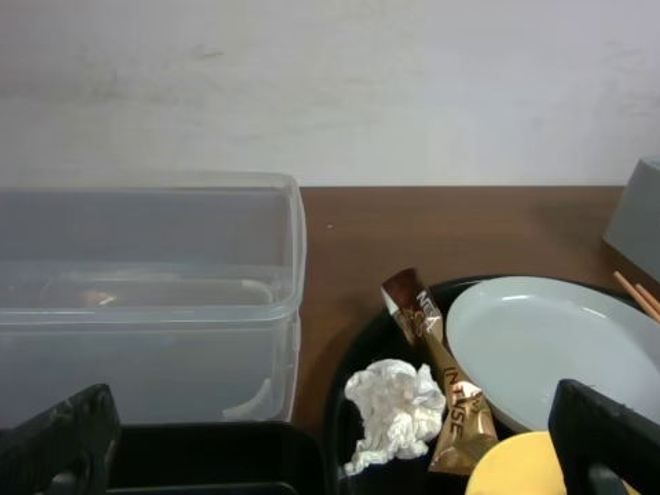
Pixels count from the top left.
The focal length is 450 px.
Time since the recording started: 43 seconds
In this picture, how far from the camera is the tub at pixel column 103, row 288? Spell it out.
forty centimetres
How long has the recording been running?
43 seconds
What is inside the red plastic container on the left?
The container is clear, and looks empty.
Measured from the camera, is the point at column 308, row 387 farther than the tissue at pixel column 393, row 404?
yes
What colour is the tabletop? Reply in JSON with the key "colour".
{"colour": "brown"}
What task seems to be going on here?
The gripper seems to be clearing rubbish and dishes from a tray.
